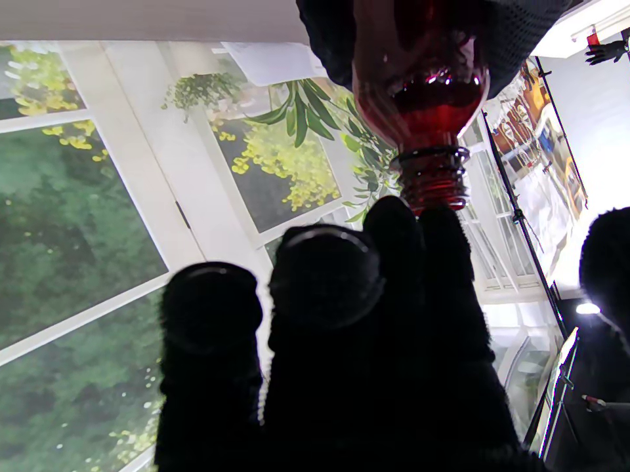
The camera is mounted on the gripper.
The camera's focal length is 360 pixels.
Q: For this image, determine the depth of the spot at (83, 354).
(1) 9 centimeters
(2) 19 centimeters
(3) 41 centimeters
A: 3
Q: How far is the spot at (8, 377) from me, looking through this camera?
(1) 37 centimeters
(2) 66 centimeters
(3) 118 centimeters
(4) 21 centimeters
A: 1
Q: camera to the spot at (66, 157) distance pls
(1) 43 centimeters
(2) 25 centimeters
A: 1
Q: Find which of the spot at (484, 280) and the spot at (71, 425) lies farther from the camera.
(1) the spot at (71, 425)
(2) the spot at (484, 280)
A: 2
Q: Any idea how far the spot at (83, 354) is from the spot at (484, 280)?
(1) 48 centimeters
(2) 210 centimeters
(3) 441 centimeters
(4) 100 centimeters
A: 4
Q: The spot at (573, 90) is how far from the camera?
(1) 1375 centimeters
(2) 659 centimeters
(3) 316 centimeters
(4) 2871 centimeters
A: 3
